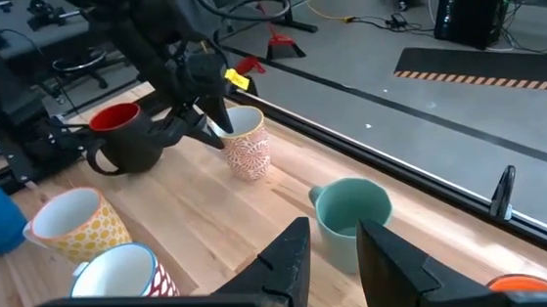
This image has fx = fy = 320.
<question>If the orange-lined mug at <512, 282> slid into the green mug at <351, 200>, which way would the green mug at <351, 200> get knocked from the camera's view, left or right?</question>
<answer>left</answer>
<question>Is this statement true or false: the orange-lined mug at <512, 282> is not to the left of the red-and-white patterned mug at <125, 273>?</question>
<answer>true</answer>
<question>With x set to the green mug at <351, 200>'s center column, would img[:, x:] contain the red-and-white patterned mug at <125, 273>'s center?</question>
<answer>no</answer>
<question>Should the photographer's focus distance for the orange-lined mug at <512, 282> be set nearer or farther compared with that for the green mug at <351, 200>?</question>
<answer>nearer</answer>
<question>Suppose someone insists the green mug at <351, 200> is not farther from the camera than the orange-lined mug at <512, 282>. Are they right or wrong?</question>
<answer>wrong</answer>
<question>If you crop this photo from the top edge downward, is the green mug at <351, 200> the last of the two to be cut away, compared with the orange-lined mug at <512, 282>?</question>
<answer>no</answer>
